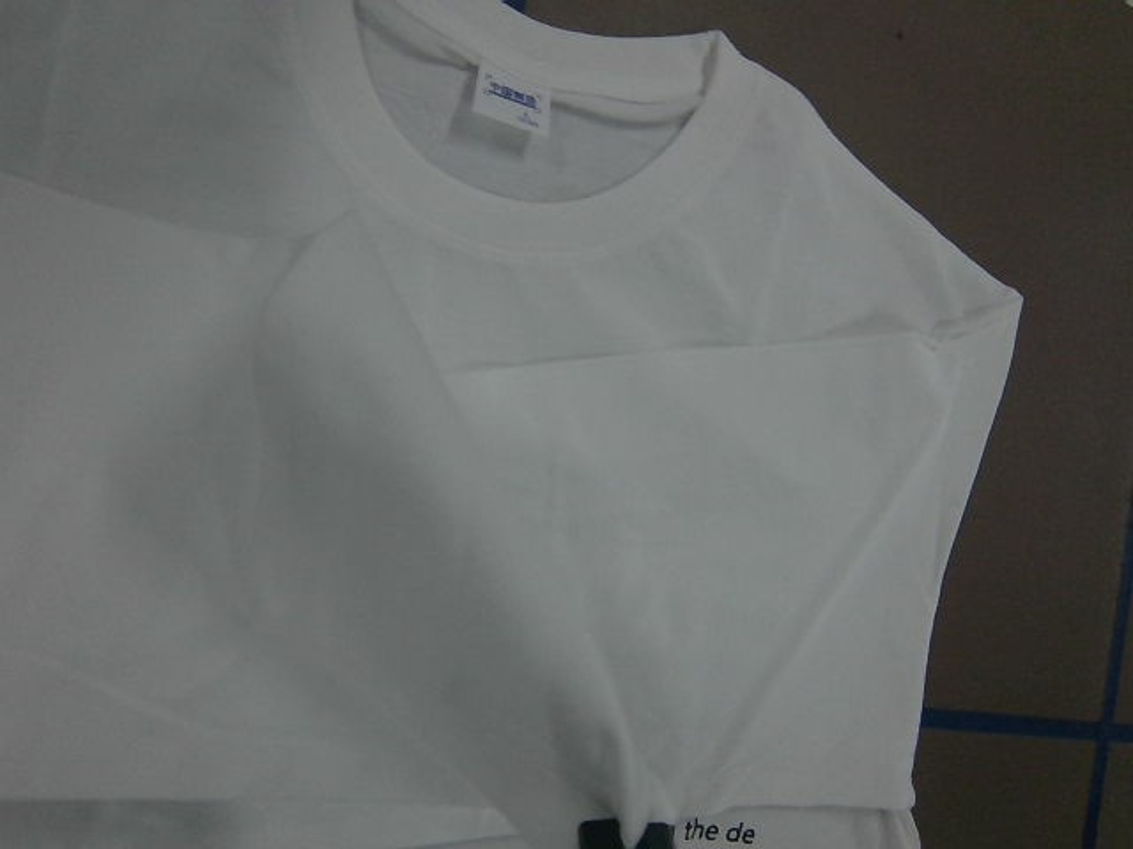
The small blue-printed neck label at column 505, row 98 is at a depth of 320 millimeters.
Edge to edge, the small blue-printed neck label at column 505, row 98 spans 18 millimeters.
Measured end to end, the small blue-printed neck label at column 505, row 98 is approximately 29 millimeters.
